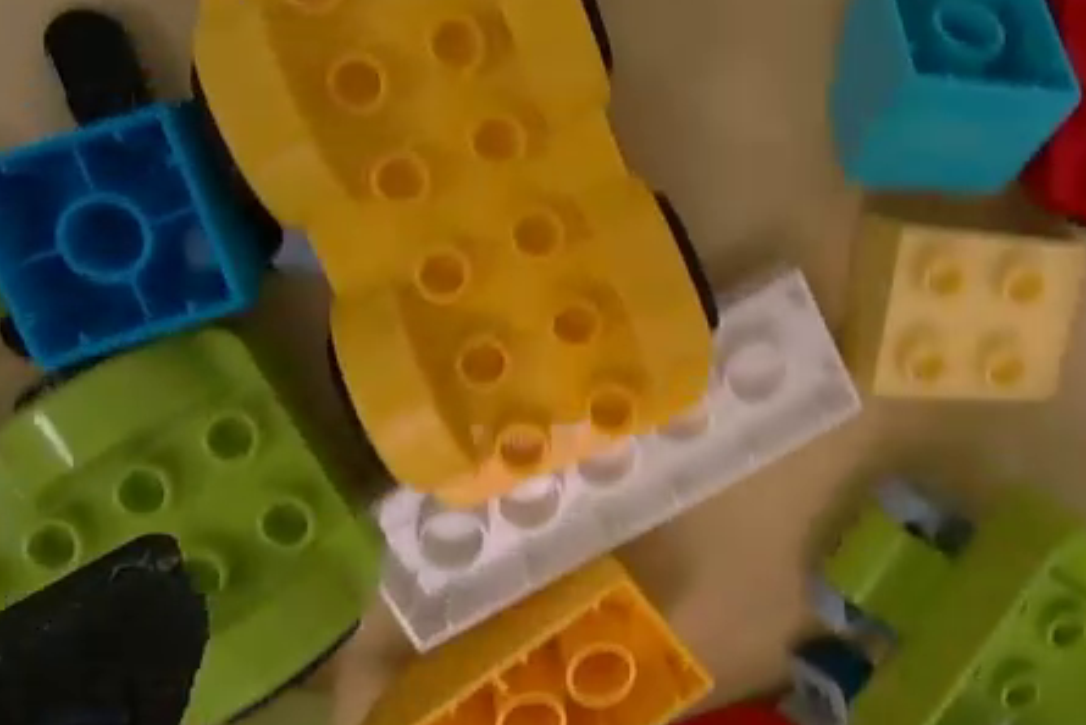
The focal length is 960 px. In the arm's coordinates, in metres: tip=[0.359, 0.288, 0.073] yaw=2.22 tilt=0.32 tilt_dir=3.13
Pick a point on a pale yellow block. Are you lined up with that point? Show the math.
Pale yellow block: pixel (967, 308)
Where the gripper would land: (574, 382)
Offset right in the picture ≈ 0.077 m
Offset up in the picture ≈ 0.006 m
Picture right, in the arm's axes = (cos(yaw), sin(yaw)) = (cos(2.22), sin(2.22)) = (-0.605, 0.797)
Picture up, in the arm's axes = (-sin(yaw), cos(yaw)) = (-0.797, -0.605)
Move = offset right × picture right + offset up × picture up = 0.077 × (-0.605, 0.797) + 0.006 × (-0.797, -0.605) = (-0.051, 0.058) m
Goal = tip + move = (0.359, 0.288) + (-0.051, 0.058) = (0.308, 0.346) m
Length of the move = √((-0.051)² + 0.058²) = 0.077 m
Lined up (within 0.02 m)? 0.077 ≥ 0.02, so no
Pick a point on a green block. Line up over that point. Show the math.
Green block: pixel (1021, 667)
Where the gripper would land: (574, 382)
Offset right in the picture ≈ 0.094 m
Offset up in the picture ≈ -0.074 m
Picture right, in the arm's axes = (cos(yaw), sin(yaw)) = (cos(2.22), sin(2.22)) = (-0.605, 0.797)
Picture up, in the arm's axes = (-sin(yaw), cos(yaw)) = (-0.797, -0.605)
Move = offset right × picture right + offset up × picture up = 0.094 × (-0.605, 0.797) + (-0.074) × (-0.797, -0.605) = (0.002, 0.120) m
Goal = tip + move = (0.359, 0.288) + (0.002, 0.120) = (0.361, 0.408) m
Length of the move = √(0.002² + 0.120²) = 0.120 m
Already lined up (within 0.02 m)? 0.120 ≥ 0.02, so no
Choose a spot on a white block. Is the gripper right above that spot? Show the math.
White block: pixel (789, 360)
Where the gripper would land: (574, 382)
Offset right in the picture ≈ 0.043 m
Offset up in the picture ≈ -0.004 m
Picture right, in the arm's axes = (cos(yaw), sin(yaw)) = (cos(2.22), sin(2.22)) = (-0.605, 0.797)
Picture up, in the arm's axes = (-sin(yaw), cos(yaw)) = (-0.797, -0.605)
Move = offset right × picture right + offset up × picture up = 0.043 × (-0.605, 0.797) + (-0.004) × (-0.797, -0.605) = (-0.023, 0.037) m
Goal = tip + move = (0.359, 0.288) + (-0.023, 0.037) = (0.336, 0.325) m
Length of the move = √((-0.023)² + 0.037²) = 0.044 m
Lined up (within 0.02 m)? 0.044 ≥ 0.02, so no
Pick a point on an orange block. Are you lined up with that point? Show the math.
Orange block: pixel (525, 699)
Where the gripper would land: (574, 382)
Offset right in the picture ≈ -0.010 m
Offset up in the picture ≈ -0.066 m
Picture right, in the arm's axes = (cos(yaw), sin(yaw)) = (cos(2.22), sin(2.22)) = (-0.605, 0.797)
Picture up, in the arm's axes = (-sin(yaw), cos(yaw)) = (-0.797, -0.605)
Move = offset right × picture right + offset up × picture up = -0.010 × (-0.605, 0.797) + (-0.066) × (-0.797, -0.605) = (0.059, 0.032) m
Goal = tip + move = (0.359, 0.288) + (0.059, 0.032) = (0.418, 0.320) m
Length of the move = √(0.059² + 0.032²) = 0.067 m
Lined up (within 0.02 m)? 0.067 ≥ 0.02, so no
